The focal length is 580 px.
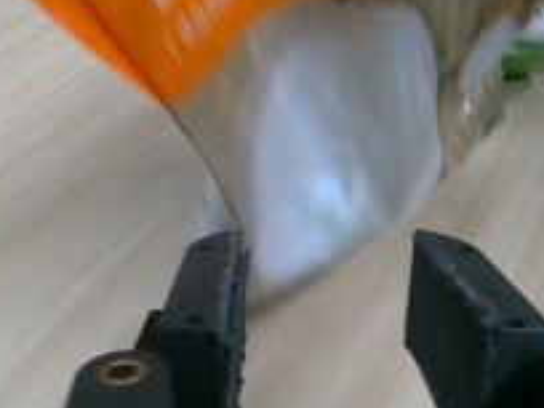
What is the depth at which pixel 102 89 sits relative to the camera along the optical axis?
257 mm

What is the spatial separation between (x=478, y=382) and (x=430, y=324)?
1.9 centimetres

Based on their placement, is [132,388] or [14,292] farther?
[14,292]

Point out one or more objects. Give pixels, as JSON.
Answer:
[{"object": "pouch", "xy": [326, 150]}]

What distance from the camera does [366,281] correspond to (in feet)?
0.679

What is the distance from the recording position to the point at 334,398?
0.578 feet

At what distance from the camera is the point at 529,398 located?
7.3cm

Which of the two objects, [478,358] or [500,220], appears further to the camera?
[500,220]

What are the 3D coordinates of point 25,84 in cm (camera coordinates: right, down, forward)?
(-10.6, -5.1, 25.4)

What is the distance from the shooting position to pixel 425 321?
0.096 meters

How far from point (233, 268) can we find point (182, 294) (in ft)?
0.042

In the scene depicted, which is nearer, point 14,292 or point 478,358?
point 478,358

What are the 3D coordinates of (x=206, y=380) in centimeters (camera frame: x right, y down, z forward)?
(-0.8, 2.3, 7.3)

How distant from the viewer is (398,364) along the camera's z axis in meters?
0.186

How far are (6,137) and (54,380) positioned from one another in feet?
0.355

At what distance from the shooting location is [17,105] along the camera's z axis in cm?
24.5

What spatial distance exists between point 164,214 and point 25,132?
7.0cm

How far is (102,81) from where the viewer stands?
26.1cm
